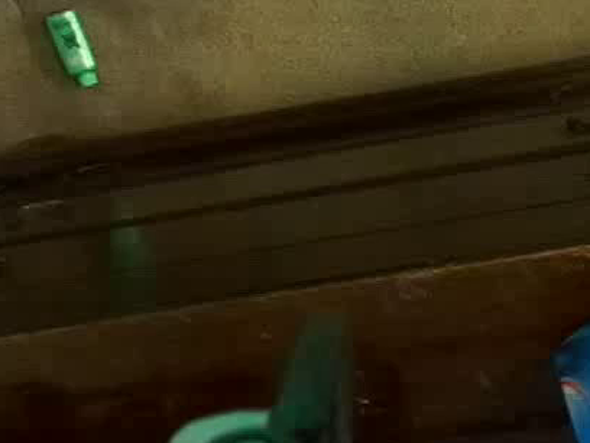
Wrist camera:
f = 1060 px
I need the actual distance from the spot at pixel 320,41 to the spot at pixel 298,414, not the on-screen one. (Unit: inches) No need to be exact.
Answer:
roughly 51 inches
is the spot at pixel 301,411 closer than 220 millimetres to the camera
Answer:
Yes
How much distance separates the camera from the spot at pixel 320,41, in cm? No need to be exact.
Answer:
140 centimetres or so.
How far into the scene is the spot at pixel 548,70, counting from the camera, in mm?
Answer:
Depth: 1330 millimetres.
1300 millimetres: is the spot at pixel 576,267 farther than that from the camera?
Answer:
No
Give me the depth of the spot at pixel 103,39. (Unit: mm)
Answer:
It's roughly 1433 millimetres from the lens.
